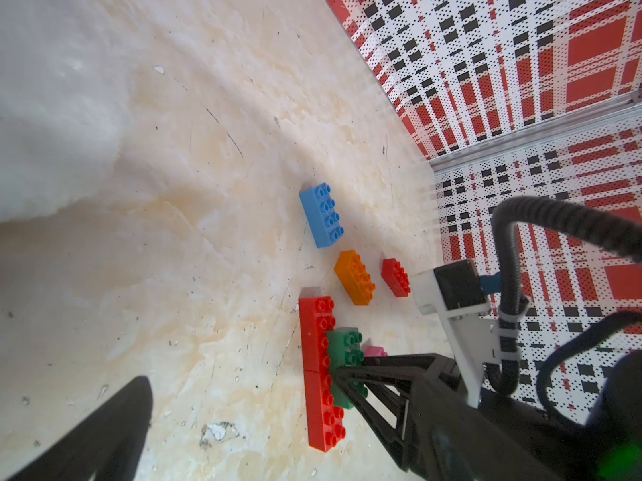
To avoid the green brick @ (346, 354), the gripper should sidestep left.
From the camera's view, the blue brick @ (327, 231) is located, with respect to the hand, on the right.
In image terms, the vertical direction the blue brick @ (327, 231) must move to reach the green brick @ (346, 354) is down.
